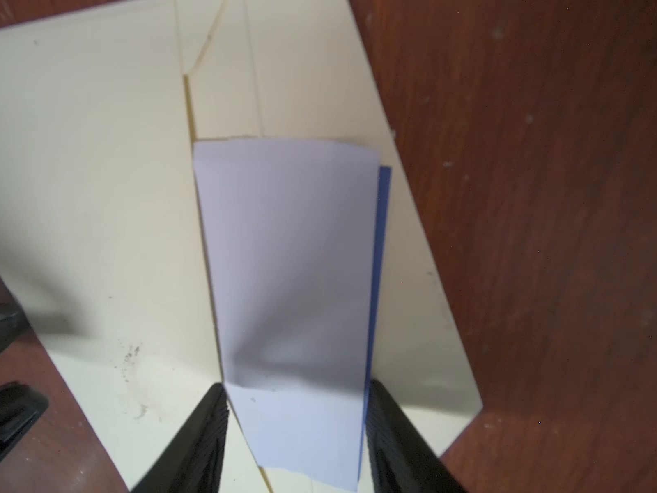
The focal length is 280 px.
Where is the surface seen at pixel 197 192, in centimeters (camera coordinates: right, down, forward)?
(-3.6, -1.4, 7.1)

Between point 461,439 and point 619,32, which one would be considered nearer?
point 619,32

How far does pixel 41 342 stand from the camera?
0.104 meters

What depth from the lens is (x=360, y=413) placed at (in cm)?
10.1

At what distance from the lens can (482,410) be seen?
3.83 inches

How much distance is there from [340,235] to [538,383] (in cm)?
7.3

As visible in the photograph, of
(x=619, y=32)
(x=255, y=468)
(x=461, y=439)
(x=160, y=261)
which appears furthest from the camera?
(x=255, y=468)

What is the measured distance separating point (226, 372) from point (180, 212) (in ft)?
0.192

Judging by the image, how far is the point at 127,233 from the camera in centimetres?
7.8

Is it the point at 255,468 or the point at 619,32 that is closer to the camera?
the point at 619,32

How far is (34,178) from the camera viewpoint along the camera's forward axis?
72 millimetres

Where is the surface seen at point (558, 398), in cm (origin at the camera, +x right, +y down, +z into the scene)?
(6.7, 4.2, 9.2)

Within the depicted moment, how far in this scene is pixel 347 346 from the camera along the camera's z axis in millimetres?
88

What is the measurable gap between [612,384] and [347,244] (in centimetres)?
8.3

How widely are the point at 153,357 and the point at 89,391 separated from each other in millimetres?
49

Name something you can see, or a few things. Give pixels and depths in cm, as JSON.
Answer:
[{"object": "folded white letter", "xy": [287, 256], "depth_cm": 7.6}]

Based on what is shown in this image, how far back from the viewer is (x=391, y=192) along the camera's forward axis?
6.7cm

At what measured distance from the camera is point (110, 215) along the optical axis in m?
0.075
